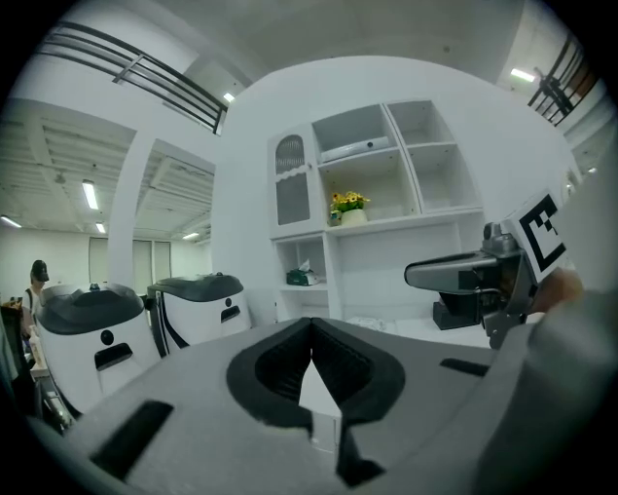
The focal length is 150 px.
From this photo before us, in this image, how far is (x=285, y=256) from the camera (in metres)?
0.819

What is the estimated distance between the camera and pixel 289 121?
1012 mm

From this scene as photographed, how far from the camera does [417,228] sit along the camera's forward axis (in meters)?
0.678

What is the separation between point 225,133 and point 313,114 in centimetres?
133.3

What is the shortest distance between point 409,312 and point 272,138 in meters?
1.298

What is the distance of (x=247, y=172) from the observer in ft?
3.903

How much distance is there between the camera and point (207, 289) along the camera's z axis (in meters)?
0.701

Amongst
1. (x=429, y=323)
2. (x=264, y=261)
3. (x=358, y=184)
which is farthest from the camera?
(x=264, y=261)

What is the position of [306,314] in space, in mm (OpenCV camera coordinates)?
(-19, 431, 900)

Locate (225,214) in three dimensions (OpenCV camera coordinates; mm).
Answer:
(-819, -319, 1311)

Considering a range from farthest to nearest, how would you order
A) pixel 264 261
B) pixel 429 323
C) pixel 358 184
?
pixel 264 261
pixel 358 184
pixel 429 323

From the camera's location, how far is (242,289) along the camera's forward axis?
3.197 feet

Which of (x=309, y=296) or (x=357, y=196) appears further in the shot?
(x=309, y=296)

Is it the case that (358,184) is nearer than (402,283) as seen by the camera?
No

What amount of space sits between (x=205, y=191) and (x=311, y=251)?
102.70 inches

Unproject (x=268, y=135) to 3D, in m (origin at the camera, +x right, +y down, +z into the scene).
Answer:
(-0.369, -1.003, 1.109)

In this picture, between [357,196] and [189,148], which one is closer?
[357,196]

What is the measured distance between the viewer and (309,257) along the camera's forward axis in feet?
3.027

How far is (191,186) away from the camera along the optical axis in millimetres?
2027

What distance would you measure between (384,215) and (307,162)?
0.504 metres

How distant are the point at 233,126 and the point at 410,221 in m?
2.165

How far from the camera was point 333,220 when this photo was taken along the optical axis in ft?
2.304

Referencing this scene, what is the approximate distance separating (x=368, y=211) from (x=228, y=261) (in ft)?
4.051
